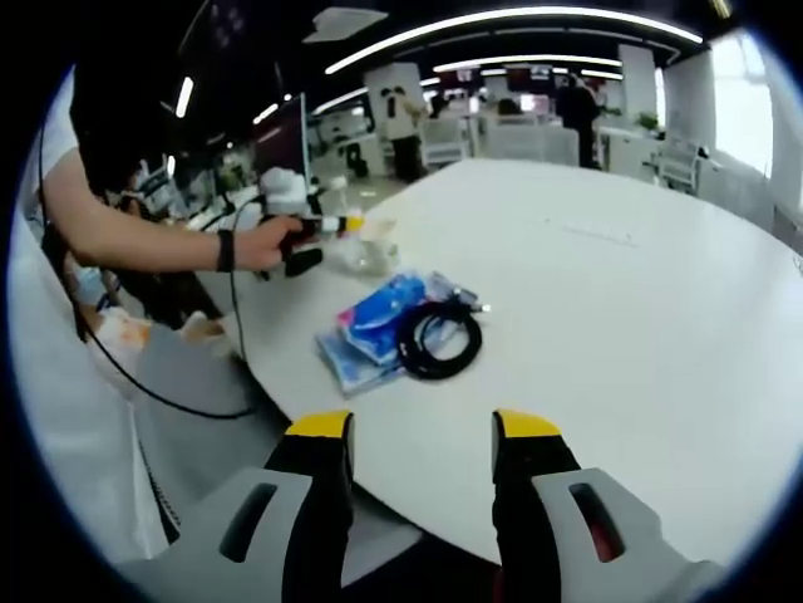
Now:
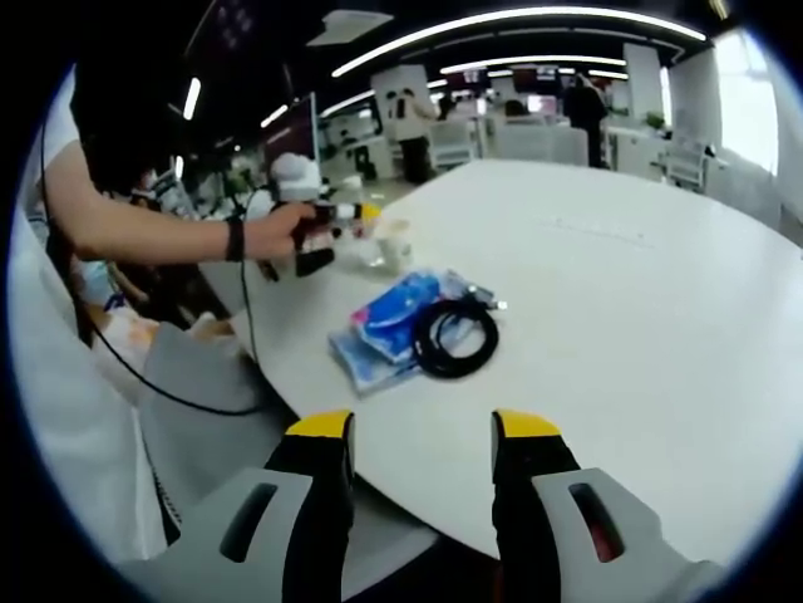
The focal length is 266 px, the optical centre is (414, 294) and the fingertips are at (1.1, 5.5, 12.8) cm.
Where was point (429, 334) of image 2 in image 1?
[413, 336]
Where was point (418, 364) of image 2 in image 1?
[402, 366]
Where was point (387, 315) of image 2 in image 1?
[372, 317]
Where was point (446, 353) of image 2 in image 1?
[429, 355]
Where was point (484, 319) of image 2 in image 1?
[468, 321]
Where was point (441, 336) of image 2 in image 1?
[425, 338]
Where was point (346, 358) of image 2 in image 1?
[333, 359]
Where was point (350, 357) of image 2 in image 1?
[336, 358]
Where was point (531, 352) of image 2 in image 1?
[515, 353]
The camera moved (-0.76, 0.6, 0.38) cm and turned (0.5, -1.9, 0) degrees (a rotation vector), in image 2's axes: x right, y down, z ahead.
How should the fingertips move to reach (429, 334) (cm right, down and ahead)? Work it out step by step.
In image 1: (413, 336)
Lens distortion: small
Corrected for the turn = (413, 336) rotated by (-0.5, 1.9, 0) degrees = (422, 338)
Parallax in x = 422 - 429 = -7 px, too small to triangulate
Depth ≈ 31.9 cm
Right of the camera = (x - centre x) · depth / focal length = (429 - 414) · 31.9 / 266 = 1.8 cm
Down from the camera = (y - centre y) · depth / focal length = (334 - 294) · 31.9 / 266 = 4.8 cm
Offset = (right, down, depth) - fingertips = (1.8, 4.8, 31.9) - (1.1, 5.5, 12.8) = (0.7, -0.7, 19.1) cm
Between the fingers? no
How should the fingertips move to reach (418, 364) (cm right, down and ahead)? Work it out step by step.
In image 1: (402, 366)
Lens distortion: small
Corrected for the turn = (402, 366) rotated by (-0.5, 1.9, 0) degrees = (411, 368)
Parallax in x = 411 - 418 = -7 px, too small to triangulate
Depth ≈ 30.3 cm
Right of the camera ≈ 0.5 cm
Down from the camera ≈ 8.3 cm
Offset = (right, down, depth) - fingertips = (0.5, 8.3, 30.3) - (1.1, 5.5, 12.8) = (-0.6, 2.8, 17.5) cm
Between the fingers? no
